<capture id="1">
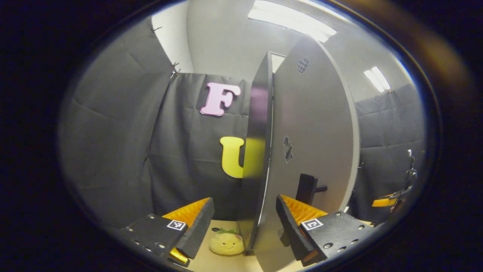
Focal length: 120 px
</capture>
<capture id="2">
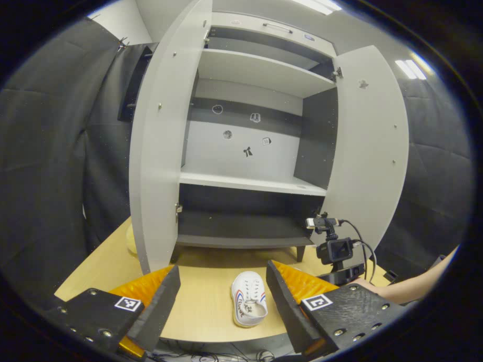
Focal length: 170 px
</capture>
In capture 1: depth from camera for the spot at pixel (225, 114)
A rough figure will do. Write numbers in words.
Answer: eighty-nine centimetres
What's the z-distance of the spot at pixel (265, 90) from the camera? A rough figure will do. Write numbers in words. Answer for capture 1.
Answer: forty centimetres
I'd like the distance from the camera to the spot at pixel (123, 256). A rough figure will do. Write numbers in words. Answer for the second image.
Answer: forty-one centimetres
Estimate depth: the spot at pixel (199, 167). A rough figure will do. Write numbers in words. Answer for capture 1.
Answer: seventy-eight centimetres
